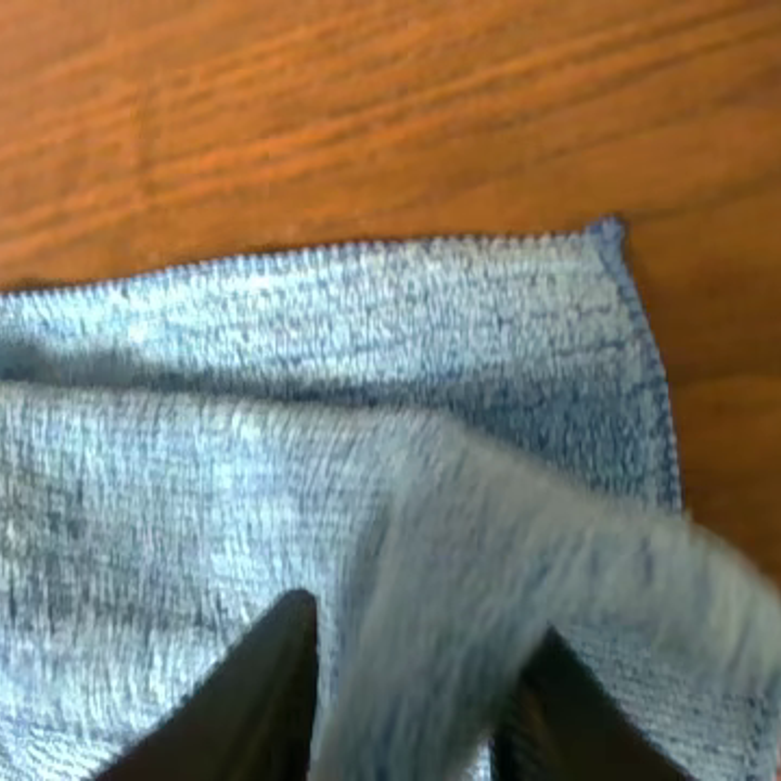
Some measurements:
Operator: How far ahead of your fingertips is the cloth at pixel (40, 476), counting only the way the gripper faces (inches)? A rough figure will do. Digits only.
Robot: 2
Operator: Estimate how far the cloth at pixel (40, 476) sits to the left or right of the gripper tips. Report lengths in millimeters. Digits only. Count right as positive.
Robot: -75
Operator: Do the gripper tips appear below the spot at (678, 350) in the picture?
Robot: yes
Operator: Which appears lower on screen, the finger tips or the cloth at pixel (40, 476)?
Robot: the finger tips
